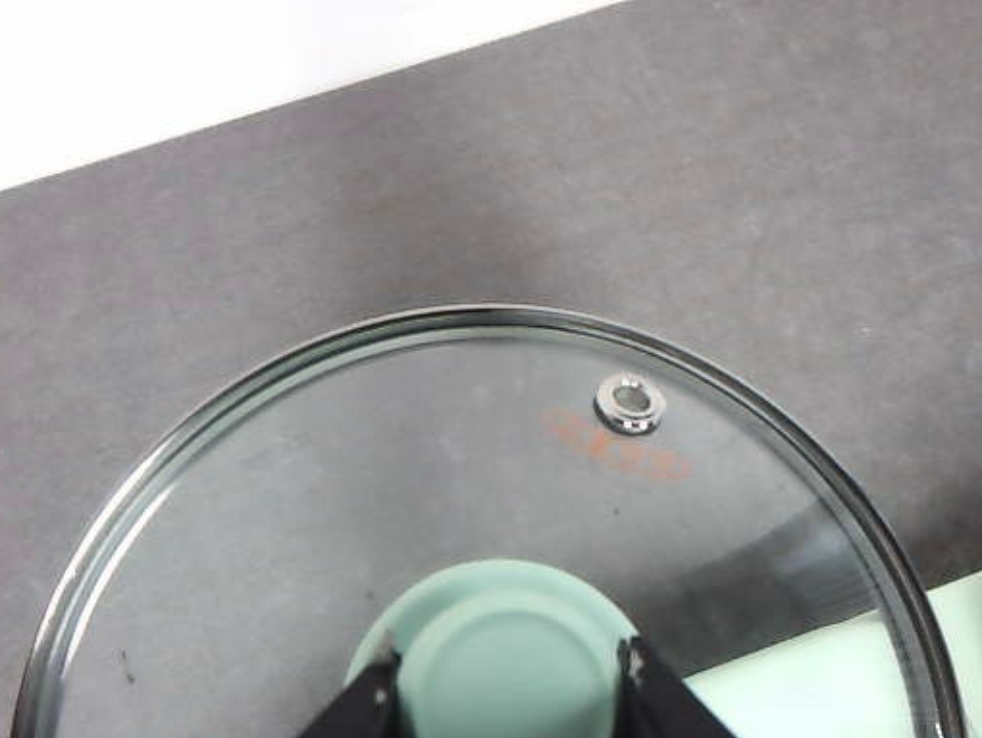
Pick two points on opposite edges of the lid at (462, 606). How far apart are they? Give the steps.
Physical size ≈ 15.2 cm
Endpoints: (48, 612), (924, 601)
Size in the image = √((924 - 48)² + (612 - 601)²) = 876 px
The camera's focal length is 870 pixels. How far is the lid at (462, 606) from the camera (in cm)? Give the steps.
Distance from the camera = focal length · physical size / size in the image = 870 · 15.2 / 876 = 15.1 cm
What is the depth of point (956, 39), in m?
0.499
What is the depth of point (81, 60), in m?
0.422
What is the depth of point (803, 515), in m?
0.162
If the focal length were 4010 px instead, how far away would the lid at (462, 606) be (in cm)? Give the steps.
Distance from the camera = focal length · physical size / size in the image = 4010 · 15.2 / 876 = 69.6 cm
